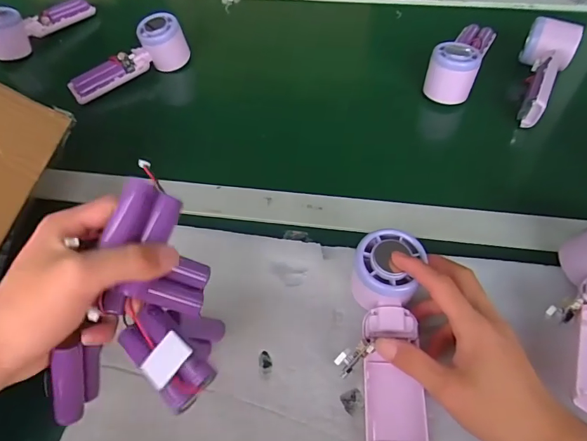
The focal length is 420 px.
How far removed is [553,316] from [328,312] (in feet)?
0.57

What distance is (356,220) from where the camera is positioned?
1.381 ft

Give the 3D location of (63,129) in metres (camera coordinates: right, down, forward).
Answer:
(-0.205, -0.080, 0.377)

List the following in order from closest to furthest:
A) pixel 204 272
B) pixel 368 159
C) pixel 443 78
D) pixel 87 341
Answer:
pixel 87 341, pixel 204 272, pixel 443 78, pixel 368 159

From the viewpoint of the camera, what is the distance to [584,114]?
674mm

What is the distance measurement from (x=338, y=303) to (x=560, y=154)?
1.830 feet

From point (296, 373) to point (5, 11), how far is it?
0.62 meters

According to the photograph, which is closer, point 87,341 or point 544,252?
point 87,341

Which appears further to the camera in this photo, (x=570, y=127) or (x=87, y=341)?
(x=570, y=127)

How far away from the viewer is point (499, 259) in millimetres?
394

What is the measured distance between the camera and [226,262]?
1.296ft

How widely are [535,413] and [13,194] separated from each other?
15.84 inches

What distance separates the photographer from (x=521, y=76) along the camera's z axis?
551mm

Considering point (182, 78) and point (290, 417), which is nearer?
point (290, 417)

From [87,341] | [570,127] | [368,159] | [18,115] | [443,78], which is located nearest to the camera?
[87,341]

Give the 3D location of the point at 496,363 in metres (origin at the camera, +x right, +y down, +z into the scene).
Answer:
(0.131, 0.092, 0.273)

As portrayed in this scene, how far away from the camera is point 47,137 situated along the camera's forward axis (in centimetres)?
36.7

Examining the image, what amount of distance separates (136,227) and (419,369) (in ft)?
0.69

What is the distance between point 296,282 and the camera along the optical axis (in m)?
0.38

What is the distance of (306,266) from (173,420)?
6.48 inches

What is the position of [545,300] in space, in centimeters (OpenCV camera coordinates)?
(21.2, 6.7, 35.7)

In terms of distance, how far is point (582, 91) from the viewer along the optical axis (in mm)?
686

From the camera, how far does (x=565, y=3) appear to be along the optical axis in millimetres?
633
